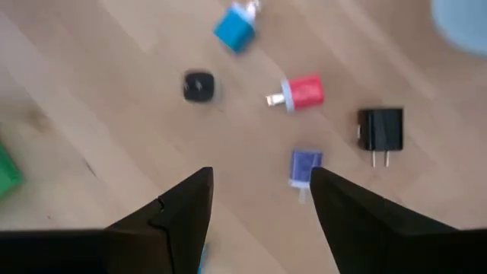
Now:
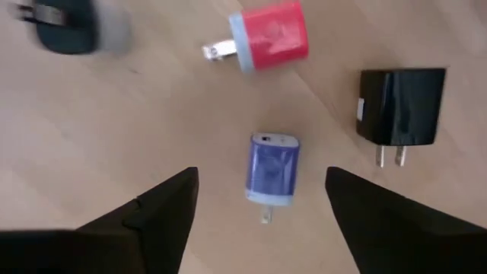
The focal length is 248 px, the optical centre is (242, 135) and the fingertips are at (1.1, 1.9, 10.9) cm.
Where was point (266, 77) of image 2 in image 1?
[302, 115]
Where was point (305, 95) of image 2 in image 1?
[325, 124]
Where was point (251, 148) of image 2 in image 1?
[292, 155]
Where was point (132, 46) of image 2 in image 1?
[222, 98]
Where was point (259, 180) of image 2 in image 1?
[298, 173]
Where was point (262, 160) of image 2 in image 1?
[300, 161]
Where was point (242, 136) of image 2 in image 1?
[286, 149]
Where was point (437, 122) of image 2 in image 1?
[402, 137]
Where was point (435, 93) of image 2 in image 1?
[397, 121]
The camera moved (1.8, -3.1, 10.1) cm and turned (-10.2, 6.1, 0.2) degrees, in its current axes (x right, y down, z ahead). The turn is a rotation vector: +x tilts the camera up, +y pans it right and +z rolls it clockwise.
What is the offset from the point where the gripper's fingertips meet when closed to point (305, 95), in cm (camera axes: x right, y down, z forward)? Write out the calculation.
Match in image 1: (325, 124)
Lens distortion: small
With the camera's turn undone = (325, 124) rotated by (10.2, -6.1, -0.2) degrees = (298, 80)
Parallax in y = 80 - 95 = -15 px
Pixels from centre = 80 - 135 = -55 px
Depth = (focal length * move down - pixels from centre * move ahead) / parallax = (248 * (-3.1) - (-55) * 10.1) / (-15) = (-768.8 - (-555.5)) / (-15) = -213.3 / (-15) = 14.2 cm
Right of the camera = (x - centre x) * depth / focal length = (305 - 242) * 14.2 / 248 = 3.6 cm
Down from the camera = (y - centre y) * depth / focal length = (95 - 135) * 14.2 / 248 = -2.3 cm
From the fingertips = (right, down, depth) - fingertips = (3.6, -2.3, 14.2) - (1.1, 1.9, 10.9) = (2.5, -4.2, 3.3) cm
Would closing now pinch that exact spot? no
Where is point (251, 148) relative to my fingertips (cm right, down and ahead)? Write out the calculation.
Match in image 1: (292, 155)
Lens distortion: small
With the camera's turn undone = (292, 155) rotated by (10.2, -6.1, -0.2) degrees = (265, 111)
Parallax in y = 111 - 148 = -37 px
Pixels from centre = 111 - 135 = -24 px
Depth = (focal length * move down - pixels from centre * move ahead) / parallax = (248 * (-3.1) - (-24) * 10.1) / (-37) = (-768.8 - (-242.4)) / (-37) = -526.4 / (-37) = 14.2 cm
Right of the camera = (x - centre x) * depth / focal length = (251 - 242) * 14.2 / 248 = 0.5 cm
Down from the camera = (y - centre y) * depth / focal length = (148 - 135) * 14.2 / 248 = 0.7 cm
From the fingertips = (right, down, depth) - fingertips = (0.5, 0.7, 14.2) - (1.1, 1.9, 10.9) = (-0.6, -1.2, 3.3) cm
Would closing now pinch that exact spot? no
